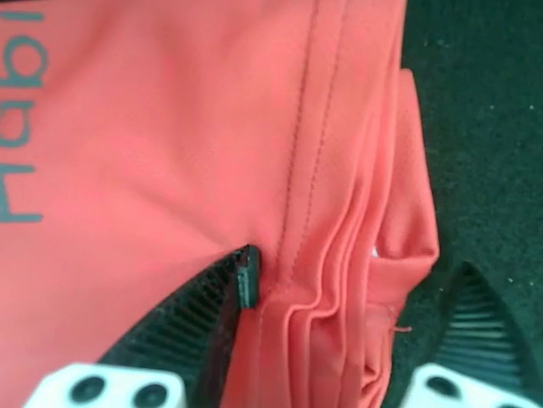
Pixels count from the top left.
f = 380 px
What is the true 3D distance from the spot at pixel (81, 65) to the spot at pixel (403, 269) (cm)? -> It comes to 12.0 centimetres.
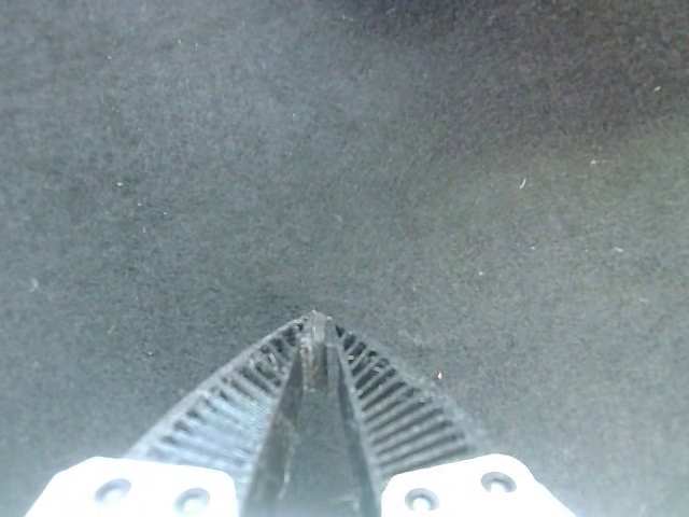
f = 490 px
What is the true 3D distance from the spot at pixel (549, 410) to the spot at pixel (131, 362) (cm)? -> It comes to 12.5 centimetres.
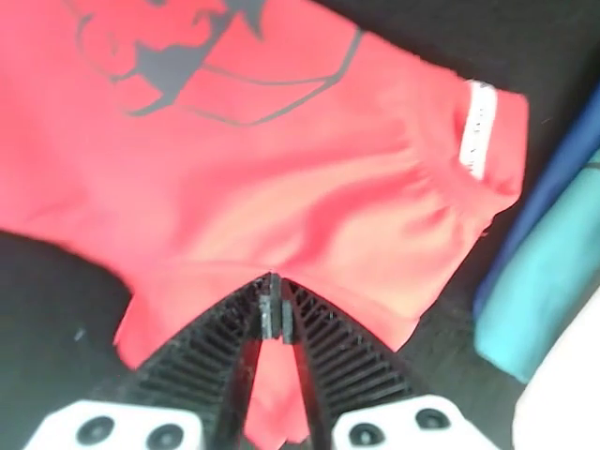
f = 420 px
What is the true 3D distance from the spot at pixel (346, 378) to the spot at pixel (507, 413) (cm)? -> It comes to 22.3 centimetres.
